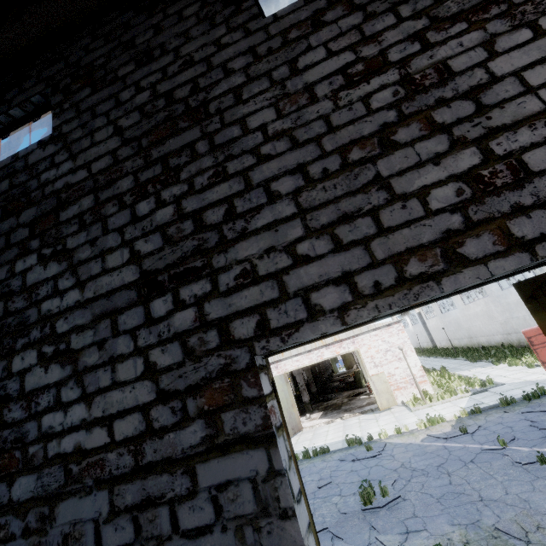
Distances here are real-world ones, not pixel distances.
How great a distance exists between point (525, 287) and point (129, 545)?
16.6ft

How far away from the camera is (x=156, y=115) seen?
12.1ft

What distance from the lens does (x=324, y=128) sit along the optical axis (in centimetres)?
294

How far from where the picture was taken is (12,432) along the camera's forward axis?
9.62ft

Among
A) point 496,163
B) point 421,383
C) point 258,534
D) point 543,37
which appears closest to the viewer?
point 258,534

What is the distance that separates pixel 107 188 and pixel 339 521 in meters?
9.44

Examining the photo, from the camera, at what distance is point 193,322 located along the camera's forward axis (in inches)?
107

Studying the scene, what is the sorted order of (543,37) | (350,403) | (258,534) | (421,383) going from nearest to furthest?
(258,534) → (543,37) → (421,383) → (350,403)

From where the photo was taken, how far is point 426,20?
9.73 ft

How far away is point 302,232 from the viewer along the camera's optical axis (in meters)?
2.68

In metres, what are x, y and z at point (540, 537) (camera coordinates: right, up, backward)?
(4.92, -4.87, -5.02)

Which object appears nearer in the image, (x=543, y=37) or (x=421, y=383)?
(x=543, y=37)

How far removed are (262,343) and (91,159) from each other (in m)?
3.53

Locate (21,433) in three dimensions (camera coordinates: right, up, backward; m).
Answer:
(-2.67, -1.71, -2.90)

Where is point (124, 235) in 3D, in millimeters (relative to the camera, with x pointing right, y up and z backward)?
(-1767, 443, -3260)

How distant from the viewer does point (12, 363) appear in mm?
3186

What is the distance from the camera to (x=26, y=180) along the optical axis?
404cm

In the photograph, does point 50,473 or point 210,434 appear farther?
point 50,473

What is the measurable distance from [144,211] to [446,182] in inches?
126

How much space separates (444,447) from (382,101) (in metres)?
11.8

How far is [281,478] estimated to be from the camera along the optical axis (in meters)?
2.17

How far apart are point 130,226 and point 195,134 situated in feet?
4.58
